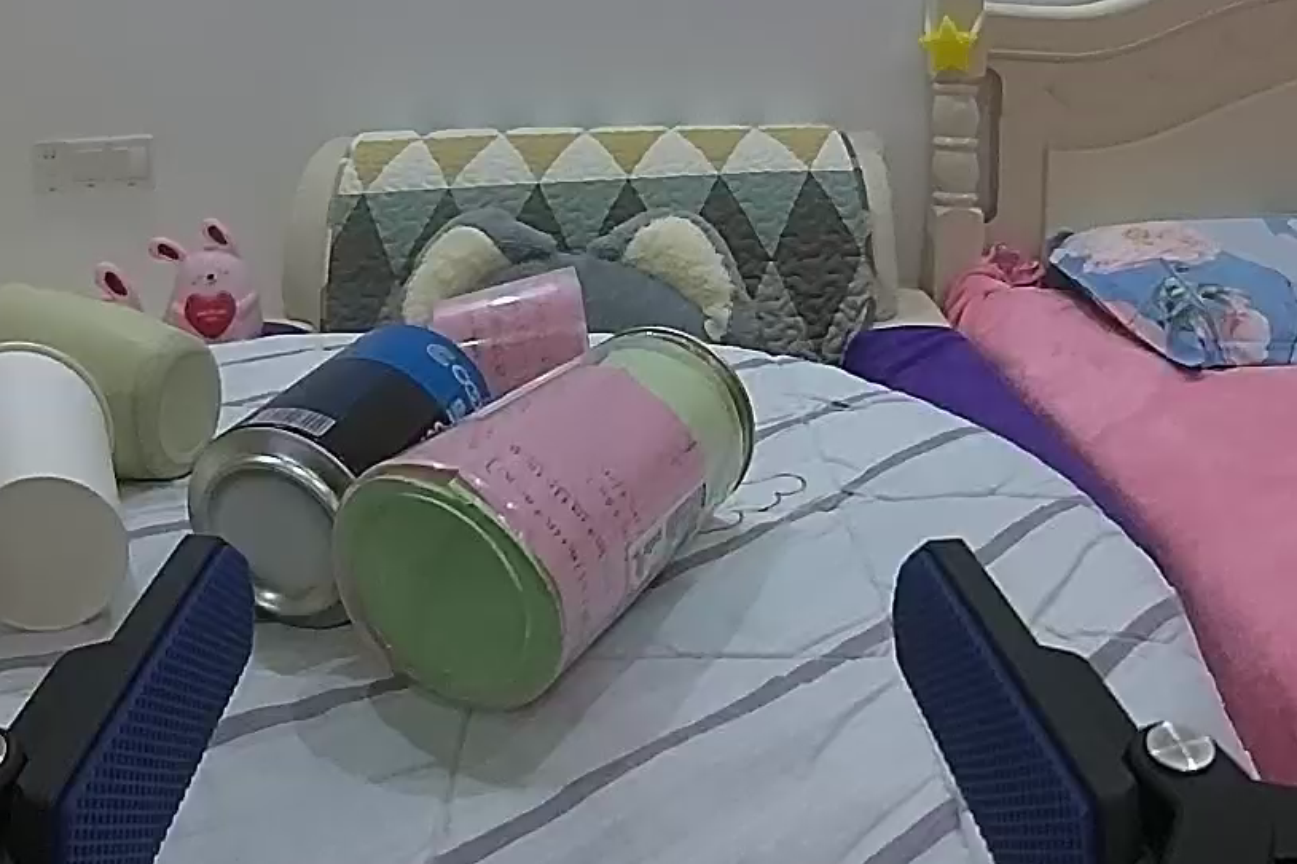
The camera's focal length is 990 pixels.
> To carry the white paper cup at (15, 423) over to the small pink cup at (520, 329), should the arm head toward the left side of the frame? Answer in JSON.
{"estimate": "no"}
> If the image were wrongly displayed as its mirror image, which way would one look from the small pink cup at (520, 329) to find the white paper cup at (15, 423), right or left? Answer in JSON.
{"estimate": "right"}
> In 'the green-lidded jar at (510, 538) is ___ the camera than the small pink cup at (520, 329)', which phrase, closer to or farther from, would make the sentence right? Answer in JSON.
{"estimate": "closer to"}
> With only the camera's flash lighting them and equally reflective surfaces, which should I tell someone will look dimmer, the white paper cup at (15, 423) or the small pink cup at (520, 329)? Answer in JSON.
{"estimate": "the small pink cup"}
